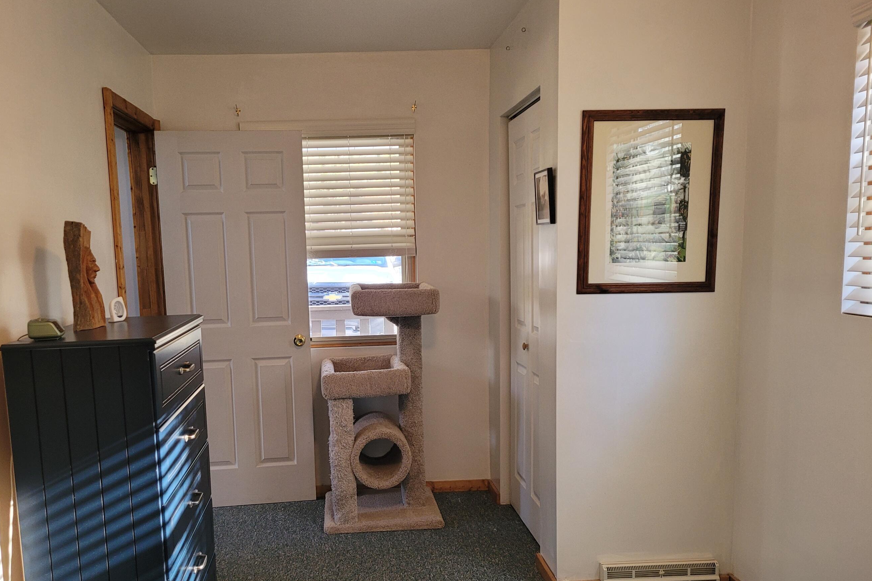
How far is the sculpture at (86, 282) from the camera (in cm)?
226.6
